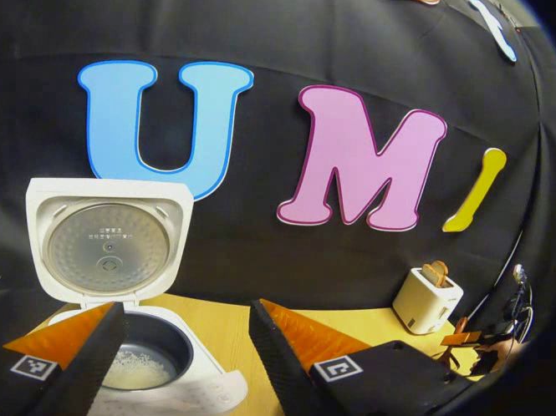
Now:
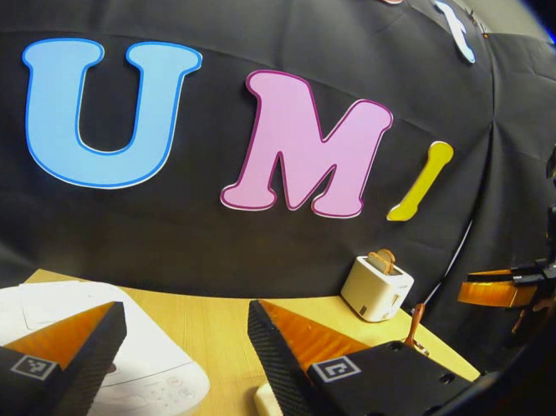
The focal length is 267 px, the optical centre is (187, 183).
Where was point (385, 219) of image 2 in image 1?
[440, 230]
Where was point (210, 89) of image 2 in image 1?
[263, 106]
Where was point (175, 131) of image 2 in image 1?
[231, 149]
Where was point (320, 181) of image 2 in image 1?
[376, 195]
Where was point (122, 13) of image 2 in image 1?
[169, 33]
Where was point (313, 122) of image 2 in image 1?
[368, 135]
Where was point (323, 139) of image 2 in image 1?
[378, 152]
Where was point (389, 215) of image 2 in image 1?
[444, 227]
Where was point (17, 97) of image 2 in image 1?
[76, 118]
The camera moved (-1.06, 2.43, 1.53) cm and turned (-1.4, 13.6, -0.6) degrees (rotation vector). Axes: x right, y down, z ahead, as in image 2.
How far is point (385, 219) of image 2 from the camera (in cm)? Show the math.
Match in image 1: (440, 230)
Lens distortion: too large to triangulate
Depth: about 56.8 cm
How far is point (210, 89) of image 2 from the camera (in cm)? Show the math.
Match in image 1: (263, 106)
Lens distortion: too large to triangulate
Depth: about 44.9 cm
